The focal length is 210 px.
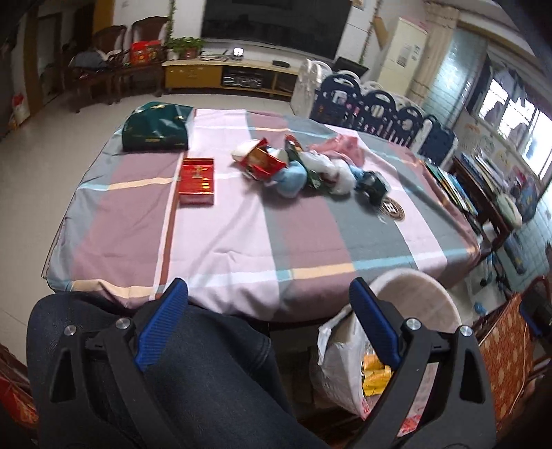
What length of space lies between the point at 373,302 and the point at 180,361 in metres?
0.152

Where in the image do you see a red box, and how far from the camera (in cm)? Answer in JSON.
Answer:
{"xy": [197, 181], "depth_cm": 32.5}

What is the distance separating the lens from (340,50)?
1.952 meters

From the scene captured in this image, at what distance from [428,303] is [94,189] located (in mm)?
669

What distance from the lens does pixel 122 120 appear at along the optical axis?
4.718ft

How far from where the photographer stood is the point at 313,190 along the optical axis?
40.0 cm

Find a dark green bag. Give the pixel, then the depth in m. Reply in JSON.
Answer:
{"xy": [157, 128], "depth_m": 0.364}

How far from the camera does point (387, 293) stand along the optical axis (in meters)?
0.300

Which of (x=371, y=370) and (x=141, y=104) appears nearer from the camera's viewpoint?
(x=371, y=370)

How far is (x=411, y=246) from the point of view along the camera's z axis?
1.172 ft

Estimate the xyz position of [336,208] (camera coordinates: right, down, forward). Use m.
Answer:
(0.128, -0.025, 0.380)

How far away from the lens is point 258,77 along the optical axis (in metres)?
1.943

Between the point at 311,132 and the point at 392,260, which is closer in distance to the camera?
the point at 392,260

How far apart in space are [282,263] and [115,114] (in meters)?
2.260

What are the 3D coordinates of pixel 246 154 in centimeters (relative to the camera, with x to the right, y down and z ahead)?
(-4.0, -12.7, 38.3)

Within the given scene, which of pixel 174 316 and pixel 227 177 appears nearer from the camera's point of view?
pixel 174 316

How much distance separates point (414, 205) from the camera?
45.7 cm

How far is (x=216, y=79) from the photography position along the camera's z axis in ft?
6.039

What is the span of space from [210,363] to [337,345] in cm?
15.9
